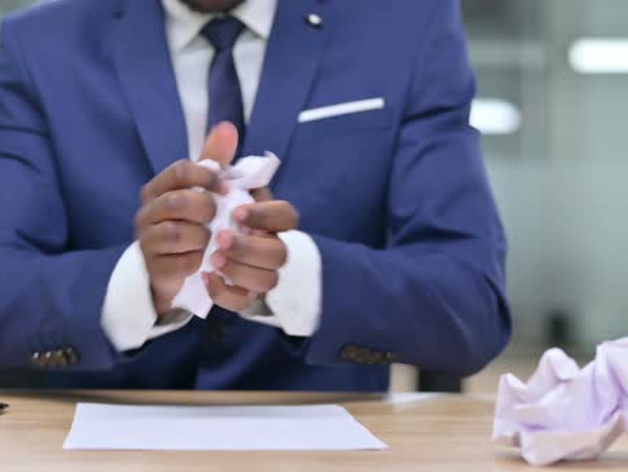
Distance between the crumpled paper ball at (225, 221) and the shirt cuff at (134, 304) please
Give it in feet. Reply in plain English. 0.6 feet
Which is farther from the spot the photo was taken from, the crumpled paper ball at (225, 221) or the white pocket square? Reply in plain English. Looks like the white pocket square.
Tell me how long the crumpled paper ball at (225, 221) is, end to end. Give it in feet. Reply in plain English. I'd say 0.5 feet.
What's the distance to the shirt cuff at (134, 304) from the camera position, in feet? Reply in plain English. 5.8 feet, roughly.
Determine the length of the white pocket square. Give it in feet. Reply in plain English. Around 0.3 feet long.
